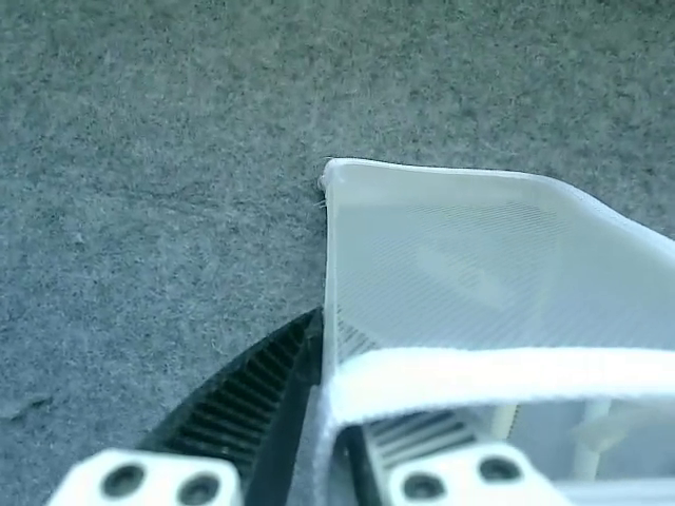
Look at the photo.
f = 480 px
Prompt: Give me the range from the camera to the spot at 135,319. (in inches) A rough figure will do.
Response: Roughly 11 in.

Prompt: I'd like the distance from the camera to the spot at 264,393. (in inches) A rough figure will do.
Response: The camera is 4 in from the spot at 264,393.

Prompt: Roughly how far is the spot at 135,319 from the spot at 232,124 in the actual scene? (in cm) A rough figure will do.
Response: My estimate is 13 cm.

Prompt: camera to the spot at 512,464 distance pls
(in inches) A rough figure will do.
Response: 3 in.

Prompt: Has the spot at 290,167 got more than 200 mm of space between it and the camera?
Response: Yes

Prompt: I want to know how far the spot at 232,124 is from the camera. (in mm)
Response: 283 mm, roughly.

